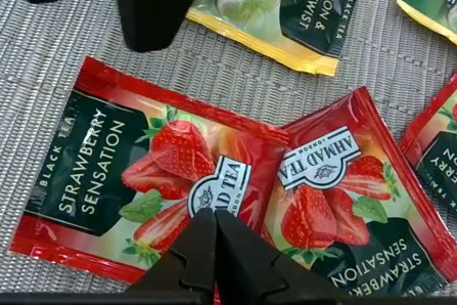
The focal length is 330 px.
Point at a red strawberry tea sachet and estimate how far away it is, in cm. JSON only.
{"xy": [155, 157], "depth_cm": 11.1}
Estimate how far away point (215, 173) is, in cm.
11.3
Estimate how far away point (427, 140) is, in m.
0.130
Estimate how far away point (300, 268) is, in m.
0.068
